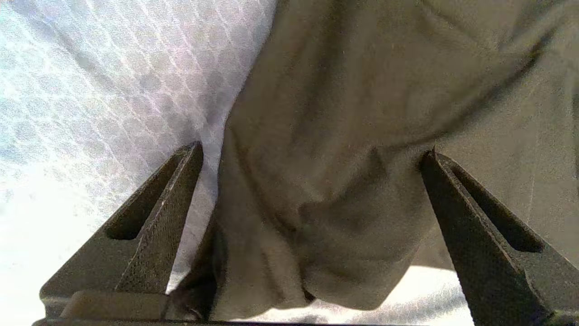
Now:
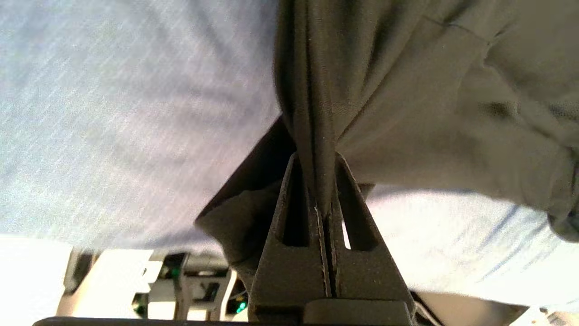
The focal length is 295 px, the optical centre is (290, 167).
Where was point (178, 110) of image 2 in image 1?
[200, 221]
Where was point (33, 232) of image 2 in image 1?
out of view
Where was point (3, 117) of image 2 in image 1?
out of view
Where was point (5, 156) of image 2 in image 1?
out of view
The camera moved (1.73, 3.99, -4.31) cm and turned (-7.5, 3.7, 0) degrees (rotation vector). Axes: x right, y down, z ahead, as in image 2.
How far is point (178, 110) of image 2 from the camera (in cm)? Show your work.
Same point in image 1: (200, 221)
Lens distortion: small
Without the rotation = (200, 221) rotated by (7.5, -3.7, 0) degrees = (180, 183)
Disparity in y = 183 − 110 = 73 px
Pixels from centre = 183 − 167 = 16 px
Depth = (focal length × move down − pixels from centre × move ahead) ÷ disparity = (295 × 3.99 − 16 × (-4.31)) ÷ 73 = (1177.05 − (-68.96)) ÷ 73 = 1246.01 ÷ 73 = 17.1 cm
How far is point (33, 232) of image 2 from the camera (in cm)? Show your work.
Same point in image 1: out of view, so can't triangulate
Depth by eye ≈ 18.9 cm
